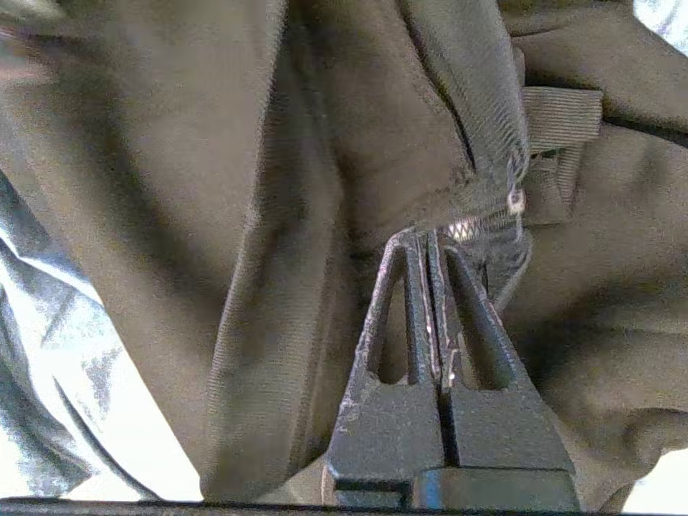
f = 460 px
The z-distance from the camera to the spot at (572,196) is 21.7 centimetres.
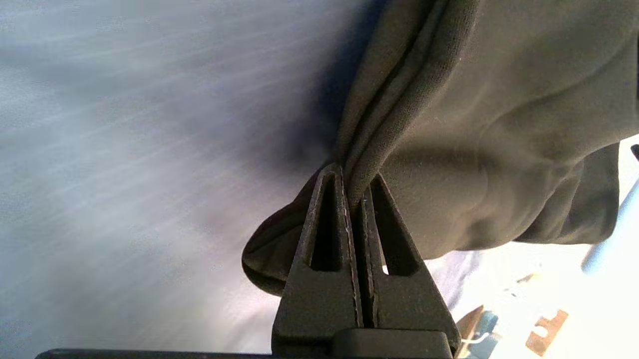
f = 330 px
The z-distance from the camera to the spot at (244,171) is 14.8 centimetres.
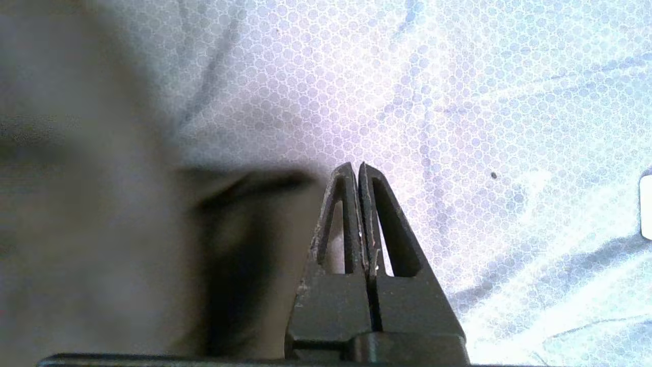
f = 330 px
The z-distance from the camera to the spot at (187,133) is 22.3 centimetres.
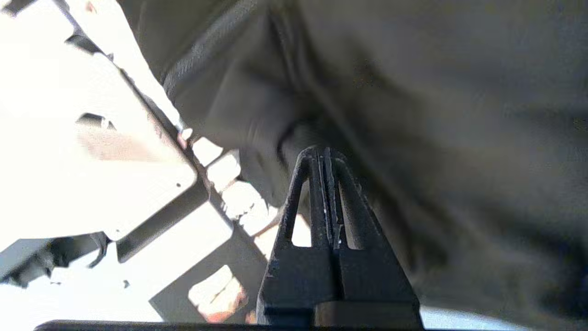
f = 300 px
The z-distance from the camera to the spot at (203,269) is 38.0 centimetres.
